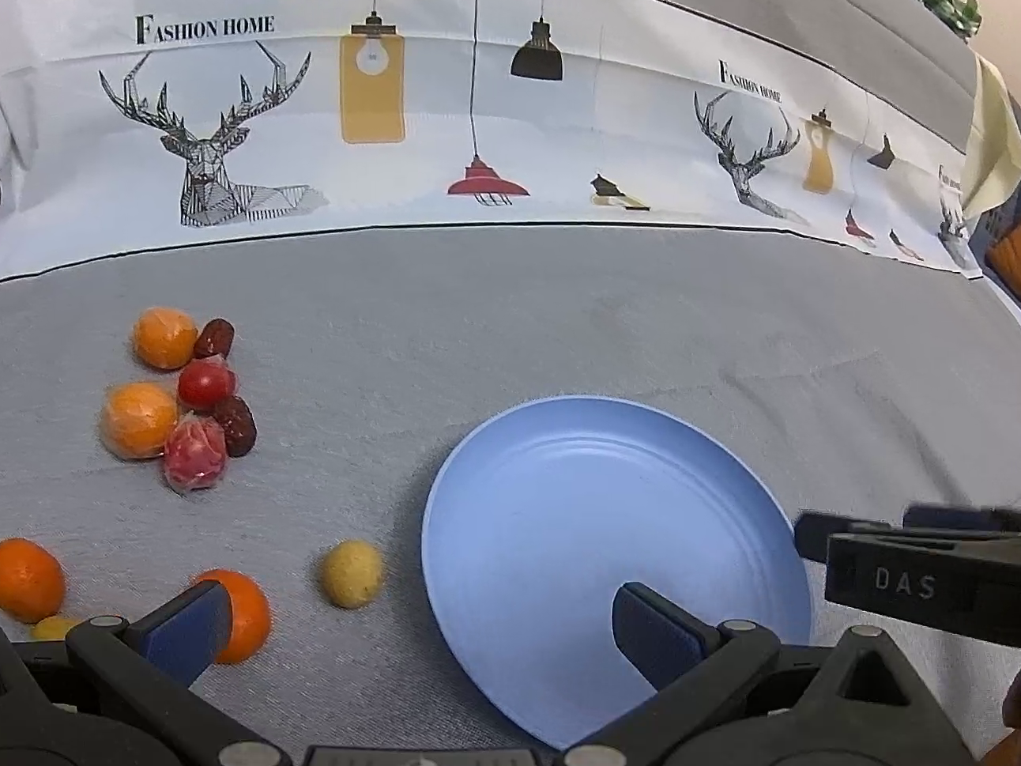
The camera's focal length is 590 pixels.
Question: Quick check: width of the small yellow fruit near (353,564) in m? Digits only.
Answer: 0.027

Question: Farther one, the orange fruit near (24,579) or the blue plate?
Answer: blue plate

